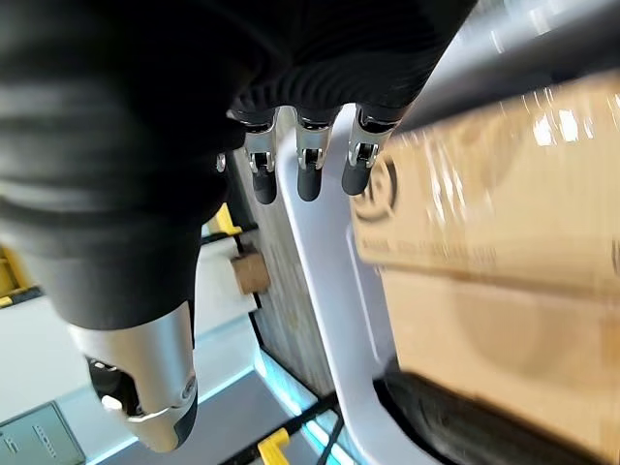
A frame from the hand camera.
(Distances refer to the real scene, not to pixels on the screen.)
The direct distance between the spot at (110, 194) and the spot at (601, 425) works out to 15.8 inches.
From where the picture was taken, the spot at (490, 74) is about 8.0 inches away.
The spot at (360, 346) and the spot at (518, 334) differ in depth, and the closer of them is the spot at (518, 334).
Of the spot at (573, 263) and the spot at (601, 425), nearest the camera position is the spot at (573, 263).
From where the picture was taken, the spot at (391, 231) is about 10.6 inches away.
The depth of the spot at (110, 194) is 2.0 inches.
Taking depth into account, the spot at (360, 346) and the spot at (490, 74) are 14.2 inches apart.
